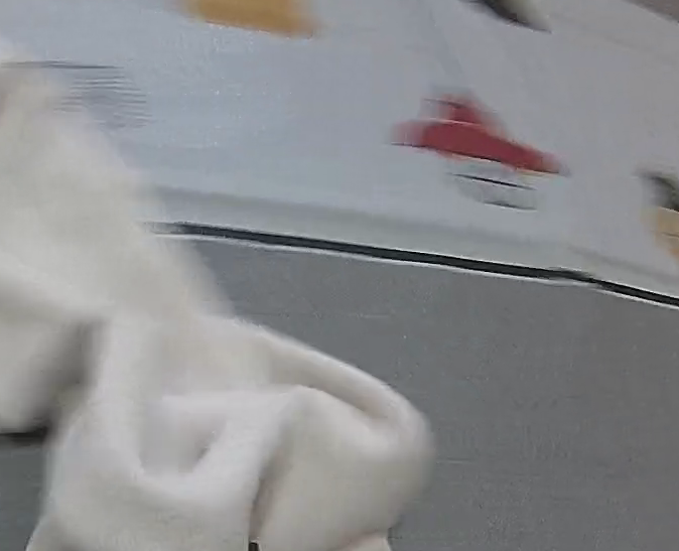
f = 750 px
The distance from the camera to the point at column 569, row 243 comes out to 12 inches.
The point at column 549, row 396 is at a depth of 10 inches.
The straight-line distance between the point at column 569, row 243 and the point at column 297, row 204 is 5 inches.
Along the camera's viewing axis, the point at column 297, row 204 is 10 inches out.
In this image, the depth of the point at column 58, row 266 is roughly 6 inches.
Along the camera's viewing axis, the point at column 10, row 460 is 6 inches out.
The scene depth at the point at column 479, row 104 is 13 inches.
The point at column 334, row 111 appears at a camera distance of 12 inches.
